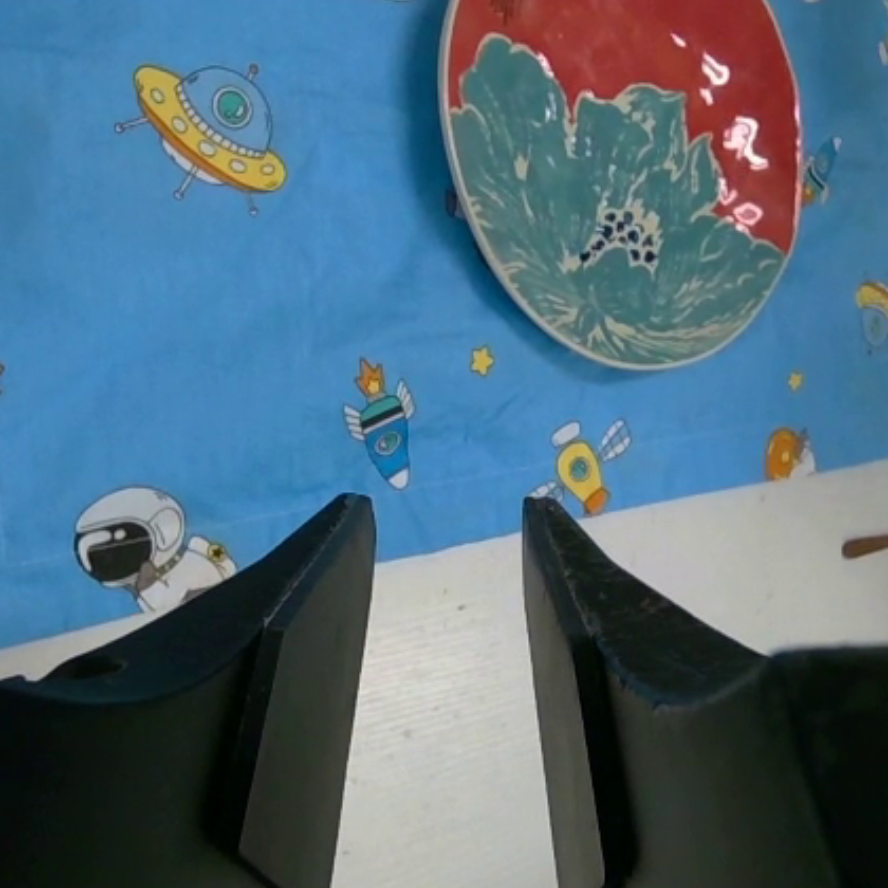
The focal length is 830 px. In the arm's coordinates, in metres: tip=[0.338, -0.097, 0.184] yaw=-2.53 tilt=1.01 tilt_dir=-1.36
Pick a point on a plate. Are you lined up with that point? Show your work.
Plate: at (622, 91)
Spot straight below the gripper: (212, 472)
Error right in the image: about 0.185 m
Error up in the image: about 0.170 m
Image right, in the arm's axes = (cos(yaw), sin(yaw)) = (cos(-2.53), sin(-2.53)) = (-0.819, -0.574)
Image up, in the arm's axes = (-sin(yaw), cos(yaw)) = (0.574, -0.819)
Move = error right * image right + error up * image up = 0.185 * (-0.819, -0.574) + 0.170 * (0.574, -0.819) = (-0.054, -0.245) m
Goal = tip + move = (0.338, -0.097) + (-0.054, -0.245) = (0.284, -0.342) m
Distance to move = sqrt((-0.054)^2 + (-0.245)^2) = 0.251 m
Lined up (within 0.02 m)? 0.251 >= 0.02, so no
